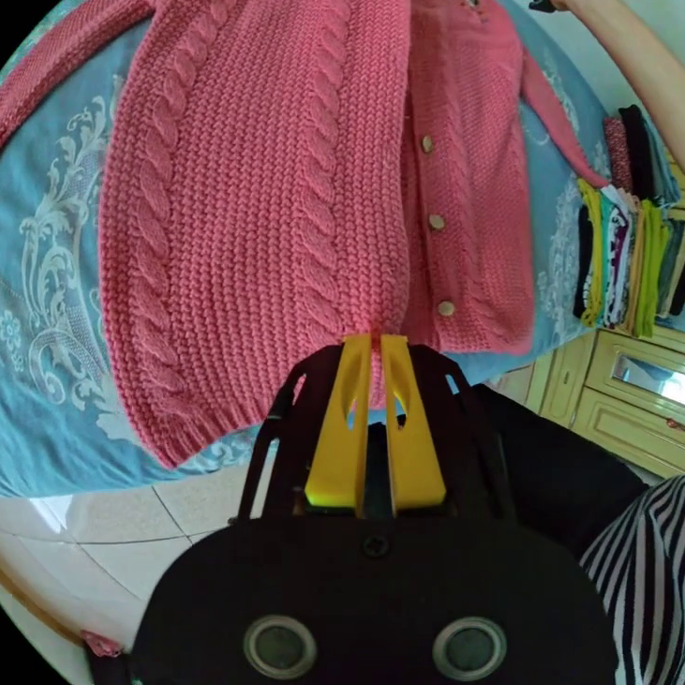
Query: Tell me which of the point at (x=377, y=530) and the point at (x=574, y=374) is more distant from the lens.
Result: The point at (x=574, y=374).
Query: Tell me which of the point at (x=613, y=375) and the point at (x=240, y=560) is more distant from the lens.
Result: The point at (x=613, y=375).
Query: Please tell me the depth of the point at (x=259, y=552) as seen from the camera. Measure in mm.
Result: 46 millimetres.
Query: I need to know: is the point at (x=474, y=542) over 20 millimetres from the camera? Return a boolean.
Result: True
